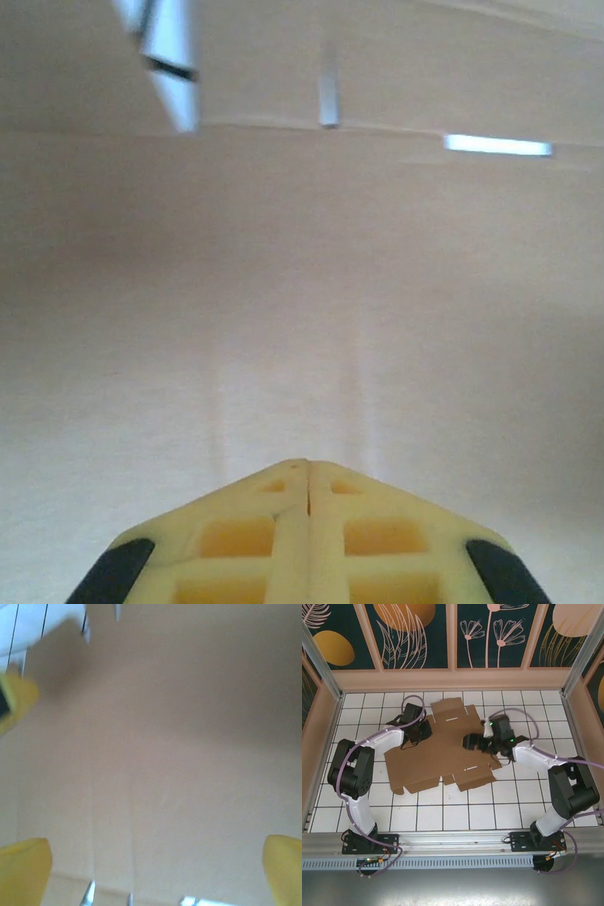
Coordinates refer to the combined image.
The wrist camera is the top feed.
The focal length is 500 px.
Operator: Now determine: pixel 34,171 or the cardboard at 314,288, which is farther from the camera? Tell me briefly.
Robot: The cardboard at 314,288 is the farther one.
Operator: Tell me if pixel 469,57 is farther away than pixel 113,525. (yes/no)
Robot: Yes
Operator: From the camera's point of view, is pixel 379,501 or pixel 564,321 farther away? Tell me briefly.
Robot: Pixel 564,321 is more distant.
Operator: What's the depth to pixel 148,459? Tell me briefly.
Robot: Approximately 14.2 centimeters.
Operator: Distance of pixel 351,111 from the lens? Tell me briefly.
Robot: It's roughly 17.3 centimeters from the lens.
